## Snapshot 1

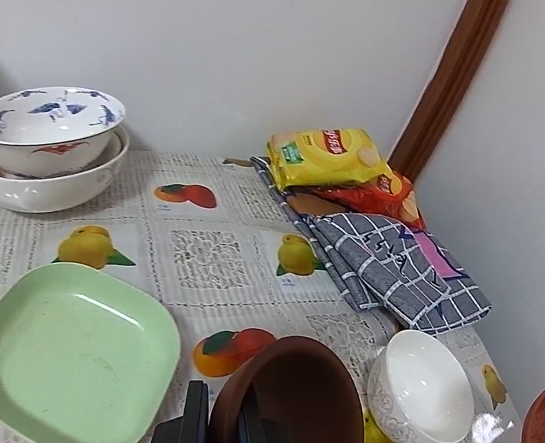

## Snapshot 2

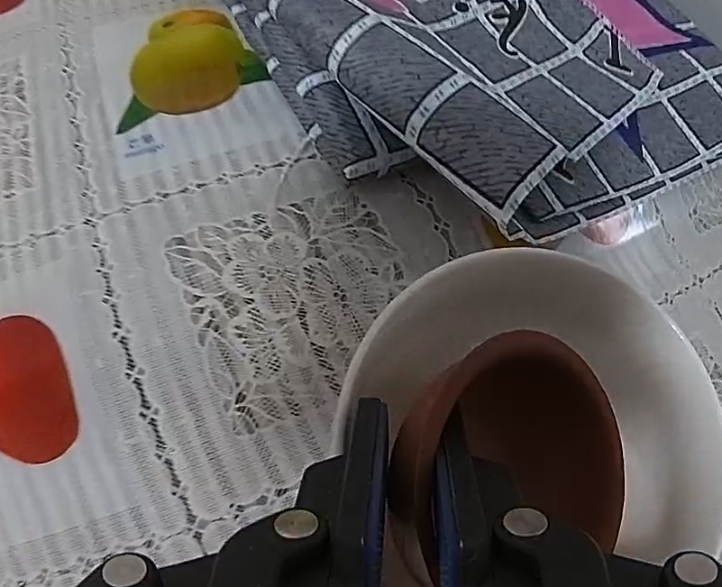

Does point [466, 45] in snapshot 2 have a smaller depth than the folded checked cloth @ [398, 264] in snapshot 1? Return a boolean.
True

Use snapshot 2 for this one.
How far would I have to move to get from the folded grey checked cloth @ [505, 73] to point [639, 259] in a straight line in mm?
105 millimeters

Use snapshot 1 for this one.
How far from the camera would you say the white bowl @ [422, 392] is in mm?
324 millimeters

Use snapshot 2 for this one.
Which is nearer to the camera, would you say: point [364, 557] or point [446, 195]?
Point [364, 557]

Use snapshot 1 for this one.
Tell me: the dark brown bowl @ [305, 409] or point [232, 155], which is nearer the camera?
The dark brown bowl @ [305, 409]

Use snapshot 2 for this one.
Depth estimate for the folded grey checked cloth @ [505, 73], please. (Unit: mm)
223 millimeters

